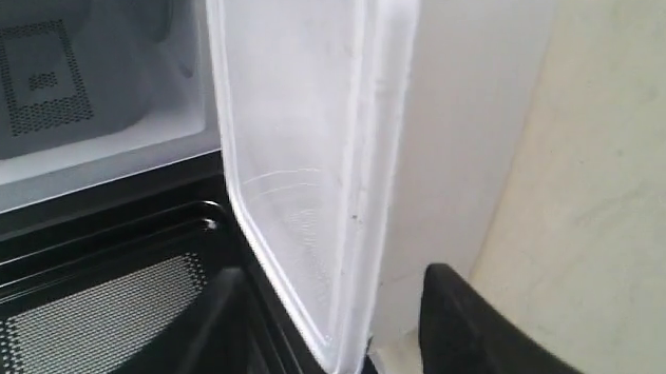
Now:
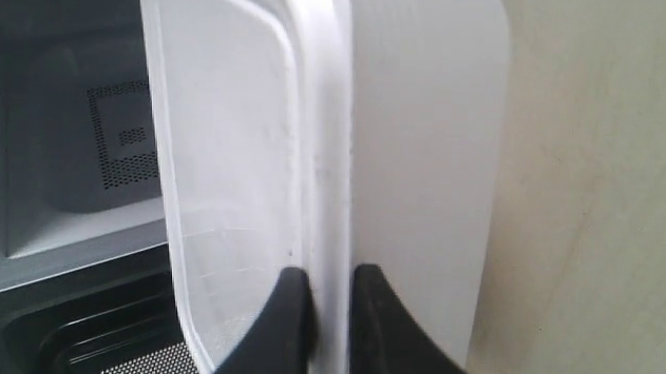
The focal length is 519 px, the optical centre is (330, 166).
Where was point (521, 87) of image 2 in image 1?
hidden
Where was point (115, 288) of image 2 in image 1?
[21, 236]
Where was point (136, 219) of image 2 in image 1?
[43, 168]
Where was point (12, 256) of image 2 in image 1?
out of view
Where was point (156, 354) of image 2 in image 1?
[66, 301]
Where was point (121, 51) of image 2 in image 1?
out of view
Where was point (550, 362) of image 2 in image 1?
hidden
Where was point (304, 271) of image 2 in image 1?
moved
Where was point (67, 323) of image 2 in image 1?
out of view
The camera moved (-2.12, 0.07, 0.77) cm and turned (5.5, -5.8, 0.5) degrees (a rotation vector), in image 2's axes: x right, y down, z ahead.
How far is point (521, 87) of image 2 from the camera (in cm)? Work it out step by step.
Match in image 1: hidden, so can't triangulate
Estimated depth ≈ 20.7 cm
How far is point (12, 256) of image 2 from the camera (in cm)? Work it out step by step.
Match in image 1: out of view, so can't triangulate
Estimated depth ≈ 31.3 cm
